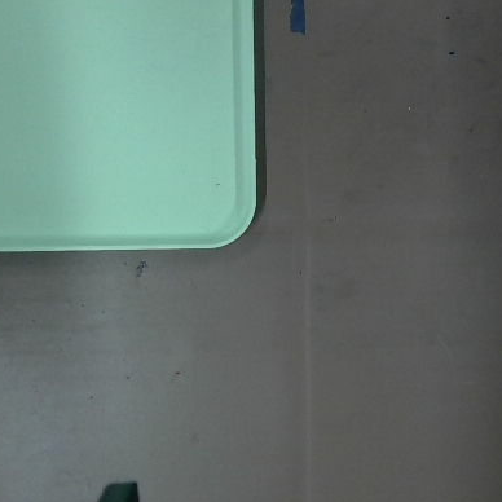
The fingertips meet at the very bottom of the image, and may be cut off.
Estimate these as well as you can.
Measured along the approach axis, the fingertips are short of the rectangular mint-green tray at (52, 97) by 27.5 cm.
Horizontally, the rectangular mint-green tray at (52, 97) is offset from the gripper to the left.
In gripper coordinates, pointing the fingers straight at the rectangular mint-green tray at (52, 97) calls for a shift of 16.7 cm left and 15.3 cm up.
